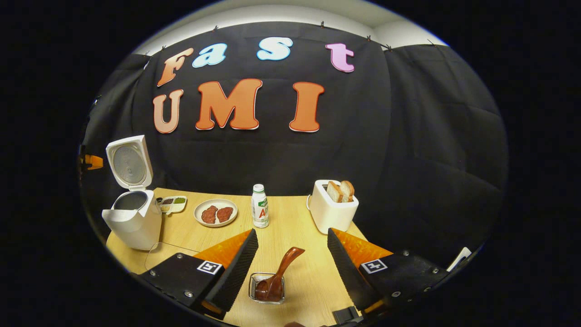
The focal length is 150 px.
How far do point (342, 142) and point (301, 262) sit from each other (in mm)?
684

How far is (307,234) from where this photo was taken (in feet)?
1.563

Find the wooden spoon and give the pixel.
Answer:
(279, 272)

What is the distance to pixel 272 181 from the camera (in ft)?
2.618

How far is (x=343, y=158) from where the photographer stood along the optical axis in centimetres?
79.9

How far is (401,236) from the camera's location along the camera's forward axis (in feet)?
1.916

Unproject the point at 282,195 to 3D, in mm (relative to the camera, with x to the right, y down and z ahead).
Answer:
(-57, 194, 836)

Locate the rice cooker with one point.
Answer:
[131,218]

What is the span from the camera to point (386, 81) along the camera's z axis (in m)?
0.649

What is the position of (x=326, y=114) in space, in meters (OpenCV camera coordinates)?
(0.180, -0.312, 0.700)

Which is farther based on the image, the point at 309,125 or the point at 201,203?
the point at 309,125

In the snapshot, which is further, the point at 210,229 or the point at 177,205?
the point at 177,205

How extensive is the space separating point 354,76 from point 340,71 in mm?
96

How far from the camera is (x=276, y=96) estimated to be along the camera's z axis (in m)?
0.640

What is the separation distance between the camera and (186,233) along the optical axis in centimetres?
39.1

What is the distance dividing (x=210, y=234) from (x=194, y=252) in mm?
115

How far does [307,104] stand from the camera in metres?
0.673

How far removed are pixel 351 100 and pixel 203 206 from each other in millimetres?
985

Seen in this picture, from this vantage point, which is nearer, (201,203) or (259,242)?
(259,242)
